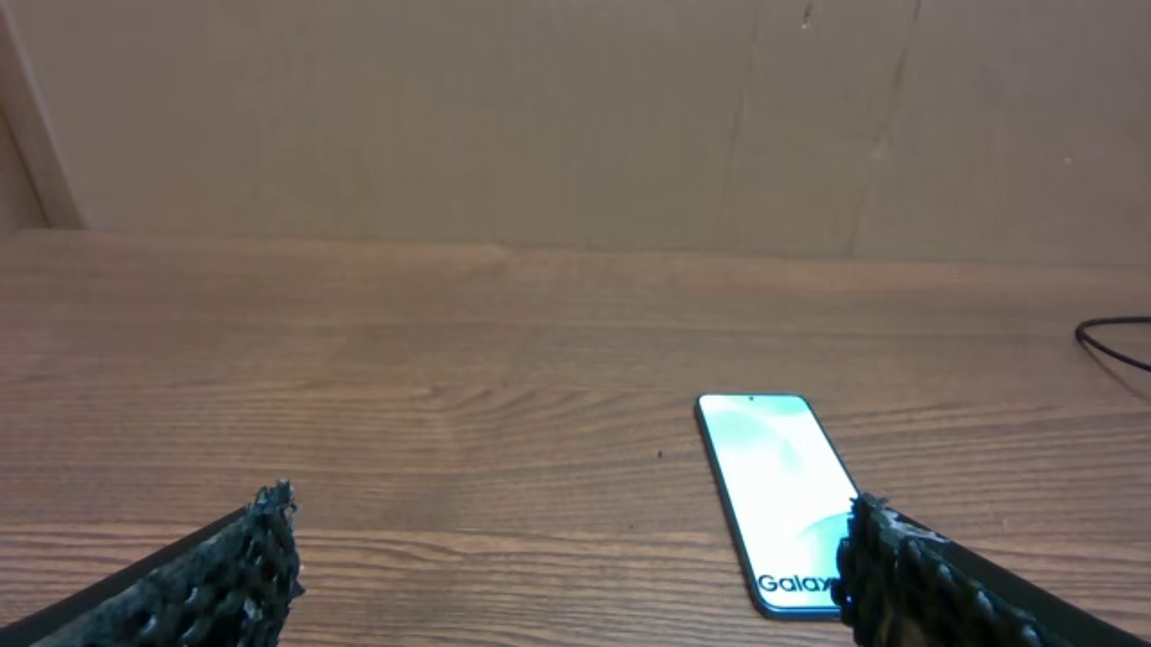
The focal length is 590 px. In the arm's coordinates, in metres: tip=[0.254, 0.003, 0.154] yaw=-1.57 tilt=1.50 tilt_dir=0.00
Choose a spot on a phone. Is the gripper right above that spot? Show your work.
Phone: at (788, 493)
Spot straight below the gripper: below the picture
Offset right in the picture ≈ 0.127 m
Offset up in the picture ≈ 0.165 m
Picture right, in the arm's axes = (cos(yaw), sin(yaw)) = (cos(-1.57), sin(-1.57)) = (0.001, -1.000)
Picture up, in the arm's axes = (-sin(yaw), cos(yaw)) = (1.000, 0.001)
Move = offset right · picture right + offset up · picture up = 0.127 · (0.001, -1.000) + 0.165 · (1.000, 0.001) = (0.165, -0.127) m
Goal = tip + move = (0.254, 0.003) + (0.165, -0.127) = (0.419, -0.124) m
Length of the move = √(0.165² + (-0.127)²) = 0.208 m
Lined up (within 0.02 m)? 0.208 ≥ 0.02, so no
